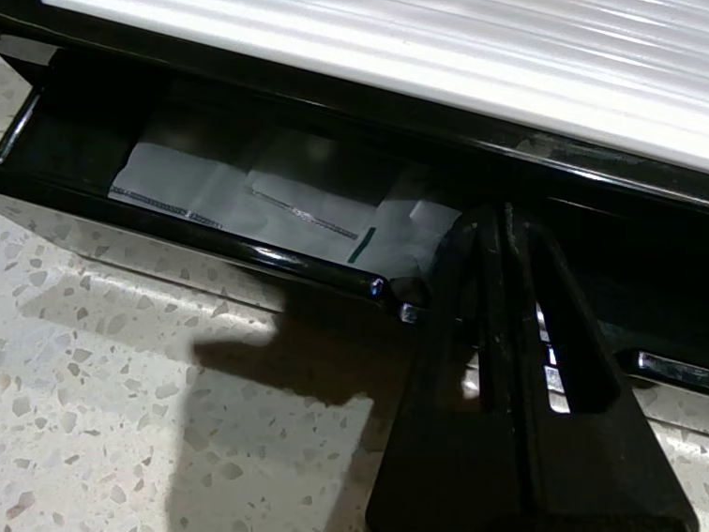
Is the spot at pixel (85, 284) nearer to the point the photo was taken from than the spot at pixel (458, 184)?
No
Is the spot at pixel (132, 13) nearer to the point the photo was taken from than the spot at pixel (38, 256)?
Yes
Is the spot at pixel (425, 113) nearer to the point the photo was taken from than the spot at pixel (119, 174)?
Yes
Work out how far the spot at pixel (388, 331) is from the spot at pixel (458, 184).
Roughly 3.3 centimeters
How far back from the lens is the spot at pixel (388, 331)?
Roughly 12.4 centimeters
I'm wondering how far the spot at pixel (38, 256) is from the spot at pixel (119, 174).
Roughly 3.9 centimeters
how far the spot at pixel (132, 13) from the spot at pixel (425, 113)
Roughly 5.6 centimeters
